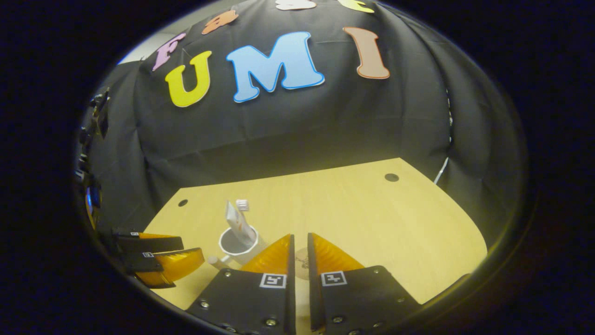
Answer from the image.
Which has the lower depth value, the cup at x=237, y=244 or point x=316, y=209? Going with the cup at x=237, y=244.
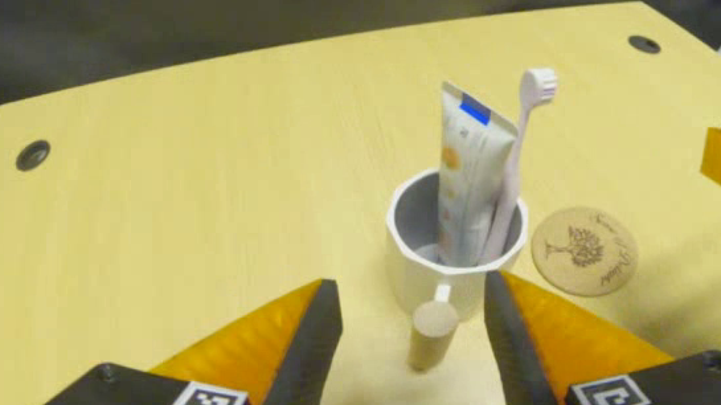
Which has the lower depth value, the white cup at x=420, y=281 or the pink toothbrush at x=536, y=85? Going with the pink toothbrush.
